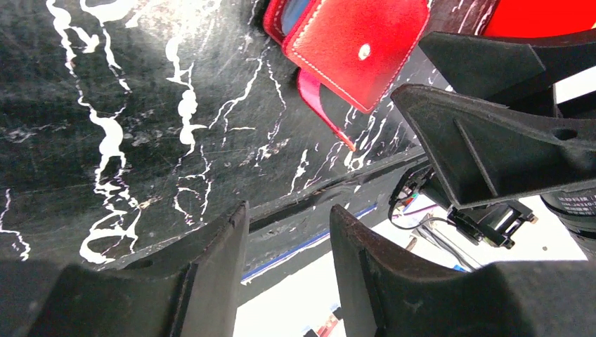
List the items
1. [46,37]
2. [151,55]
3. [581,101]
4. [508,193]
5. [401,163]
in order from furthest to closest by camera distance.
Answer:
[401,163] > [581,101] > [508,193] > [151,55] > [46,37]

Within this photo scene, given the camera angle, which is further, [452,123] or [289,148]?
[289,148]

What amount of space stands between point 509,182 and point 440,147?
4.0cm

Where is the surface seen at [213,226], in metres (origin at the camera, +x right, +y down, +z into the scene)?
(-0.028, 0.019, 0.108)

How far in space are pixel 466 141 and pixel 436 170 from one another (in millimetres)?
25

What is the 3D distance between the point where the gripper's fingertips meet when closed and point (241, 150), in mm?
50

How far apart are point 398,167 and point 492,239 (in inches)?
6.52

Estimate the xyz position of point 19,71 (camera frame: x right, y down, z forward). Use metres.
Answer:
(-0.082, -0.030, 0.090)

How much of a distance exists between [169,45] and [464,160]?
16.6 cm

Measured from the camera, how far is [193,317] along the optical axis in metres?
0.068

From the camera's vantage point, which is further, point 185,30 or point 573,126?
point 573,126

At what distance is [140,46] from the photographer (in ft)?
0.354

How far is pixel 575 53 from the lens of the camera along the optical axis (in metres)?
0.183

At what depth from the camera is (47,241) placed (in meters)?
0.131

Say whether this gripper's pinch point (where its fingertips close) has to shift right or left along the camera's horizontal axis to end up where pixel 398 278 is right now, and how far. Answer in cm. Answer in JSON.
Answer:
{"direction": "right", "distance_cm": 2.2}

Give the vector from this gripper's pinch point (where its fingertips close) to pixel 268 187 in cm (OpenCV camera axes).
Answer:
(-1.5, -0.6, 7.1)

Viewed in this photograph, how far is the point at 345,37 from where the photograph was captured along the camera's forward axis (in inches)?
5.64

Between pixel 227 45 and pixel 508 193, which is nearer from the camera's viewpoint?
pixel 227 45

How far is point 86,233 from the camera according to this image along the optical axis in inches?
5.60

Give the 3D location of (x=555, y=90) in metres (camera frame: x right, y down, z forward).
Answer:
(0.177, -0.054, 0.202)

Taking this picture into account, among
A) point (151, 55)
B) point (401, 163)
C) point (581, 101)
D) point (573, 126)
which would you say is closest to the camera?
point (151, 55)

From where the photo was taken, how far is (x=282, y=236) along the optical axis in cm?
29.7

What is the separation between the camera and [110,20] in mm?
97

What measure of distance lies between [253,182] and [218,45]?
99mm

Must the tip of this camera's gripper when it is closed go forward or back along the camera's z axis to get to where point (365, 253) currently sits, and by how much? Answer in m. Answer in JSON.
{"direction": "back", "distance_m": 0.066}

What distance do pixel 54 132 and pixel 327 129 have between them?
0.164 metres

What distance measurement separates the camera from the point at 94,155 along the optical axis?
12.1 cm
